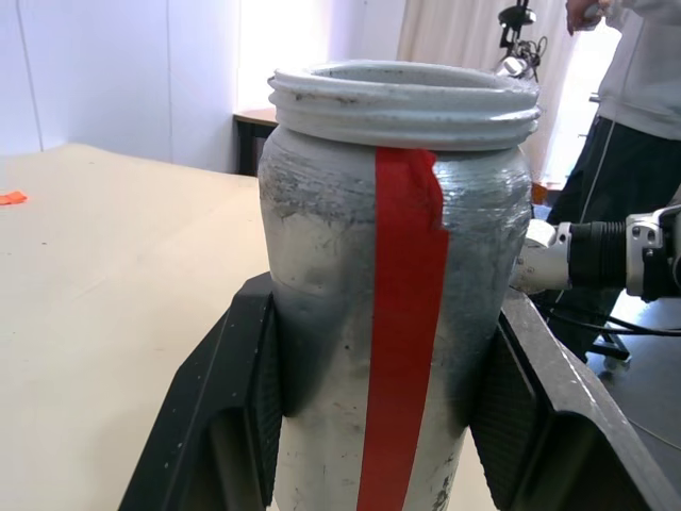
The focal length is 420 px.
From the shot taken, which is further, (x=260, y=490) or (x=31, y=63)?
(x=31, y=63)

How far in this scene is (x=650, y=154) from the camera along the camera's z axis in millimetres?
893

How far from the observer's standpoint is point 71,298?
320mm

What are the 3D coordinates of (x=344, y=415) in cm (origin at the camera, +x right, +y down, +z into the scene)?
(0.1, 2.8, 7.3)

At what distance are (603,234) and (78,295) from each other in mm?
407

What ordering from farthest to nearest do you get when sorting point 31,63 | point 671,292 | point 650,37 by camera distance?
1. point 650,37
2. point 31,63
3. point 671,292

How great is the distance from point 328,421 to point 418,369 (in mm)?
21

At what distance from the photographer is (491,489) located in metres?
0.07

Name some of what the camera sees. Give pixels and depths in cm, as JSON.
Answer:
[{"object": "person", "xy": [638, 75], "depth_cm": 88.7}]

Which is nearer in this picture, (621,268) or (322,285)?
(322,285)

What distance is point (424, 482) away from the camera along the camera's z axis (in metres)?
0.08

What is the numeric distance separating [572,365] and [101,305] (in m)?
0.34

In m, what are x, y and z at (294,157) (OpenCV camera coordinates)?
(-0.007, -0.015, 0.062)

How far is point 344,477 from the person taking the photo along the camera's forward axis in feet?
0.26

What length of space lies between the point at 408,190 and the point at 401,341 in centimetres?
2.3

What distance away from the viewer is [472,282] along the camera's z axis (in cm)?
6.1

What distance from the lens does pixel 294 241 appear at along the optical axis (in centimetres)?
6.4

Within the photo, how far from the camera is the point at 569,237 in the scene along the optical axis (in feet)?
1.05
